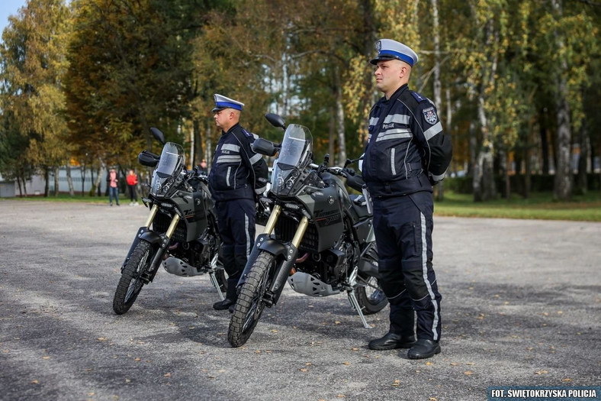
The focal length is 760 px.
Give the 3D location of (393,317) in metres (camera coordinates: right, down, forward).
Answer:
(0.71, 0.90, 5.85)

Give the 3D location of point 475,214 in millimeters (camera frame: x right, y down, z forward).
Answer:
(5618, 441, 24453)

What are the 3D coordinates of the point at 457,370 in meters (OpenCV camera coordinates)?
(1.06, 1.14, 5.11)

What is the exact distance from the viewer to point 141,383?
4.59 m

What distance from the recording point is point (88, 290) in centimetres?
806

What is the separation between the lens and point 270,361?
521 centimetres

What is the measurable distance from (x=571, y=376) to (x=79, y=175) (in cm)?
6549

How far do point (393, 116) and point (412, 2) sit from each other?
63.1 feet

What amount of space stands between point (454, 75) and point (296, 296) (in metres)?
30.3

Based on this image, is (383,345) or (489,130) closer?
(383,345)

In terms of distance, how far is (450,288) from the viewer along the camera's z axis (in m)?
9.12

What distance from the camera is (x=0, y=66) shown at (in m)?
42.8

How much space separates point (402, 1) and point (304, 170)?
19317mm

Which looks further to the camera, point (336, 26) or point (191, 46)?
point (191, 46)

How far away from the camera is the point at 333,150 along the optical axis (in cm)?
4825

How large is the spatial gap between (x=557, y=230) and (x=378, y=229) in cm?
1366

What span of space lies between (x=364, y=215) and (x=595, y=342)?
2.16 meters

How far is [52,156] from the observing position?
49250 millimetres

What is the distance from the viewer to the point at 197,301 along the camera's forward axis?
7.69m

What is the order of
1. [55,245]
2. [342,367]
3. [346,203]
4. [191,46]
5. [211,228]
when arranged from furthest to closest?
[191,46] > [55,245] > [211,228] > [346,203] > [342,367]

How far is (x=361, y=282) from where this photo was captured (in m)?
6.70

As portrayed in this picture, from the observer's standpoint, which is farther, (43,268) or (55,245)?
(55,245)

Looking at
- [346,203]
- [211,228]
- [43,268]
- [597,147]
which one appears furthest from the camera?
[597,147]
